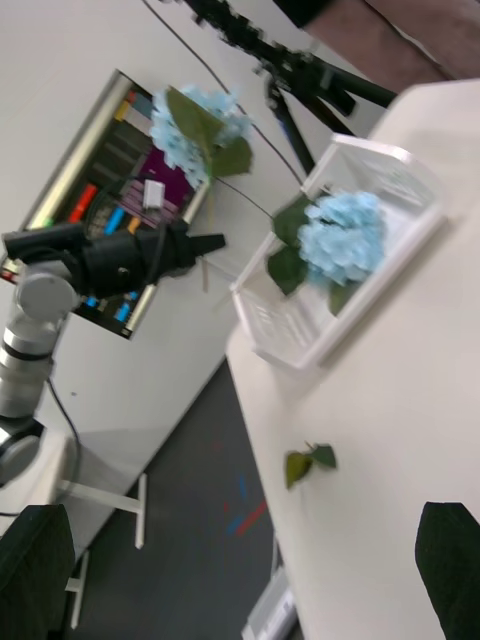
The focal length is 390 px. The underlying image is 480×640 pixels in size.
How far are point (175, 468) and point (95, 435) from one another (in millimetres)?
655

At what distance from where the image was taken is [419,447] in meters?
0.45

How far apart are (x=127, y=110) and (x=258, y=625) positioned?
220.5 centimetres

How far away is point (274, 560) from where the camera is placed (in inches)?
63.32

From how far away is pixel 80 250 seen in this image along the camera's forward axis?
1.500 ft

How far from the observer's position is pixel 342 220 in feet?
2.10

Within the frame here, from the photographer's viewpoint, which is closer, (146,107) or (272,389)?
(272,389)

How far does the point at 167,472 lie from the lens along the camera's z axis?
9.340ft

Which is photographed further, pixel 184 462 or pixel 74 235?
pixel 184 462

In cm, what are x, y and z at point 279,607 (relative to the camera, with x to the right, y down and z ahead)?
(16.0, 102.9, 139.7)

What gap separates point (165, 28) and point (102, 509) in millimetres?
3368

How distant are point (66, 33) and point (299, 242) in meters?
1.83

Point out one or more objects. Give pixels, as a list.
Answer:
- colourful panel (110, 190)

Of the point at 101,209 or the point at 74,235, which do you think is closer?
the point at 74,235

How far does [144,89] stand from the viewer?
183.3 cm

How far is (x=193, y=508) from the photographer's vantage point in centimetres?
231.9

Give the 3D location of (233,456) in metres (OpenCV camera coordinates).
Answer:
(-0.008, 0.762, 2.214)

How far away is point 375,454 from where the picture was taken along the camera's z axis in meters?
0.50
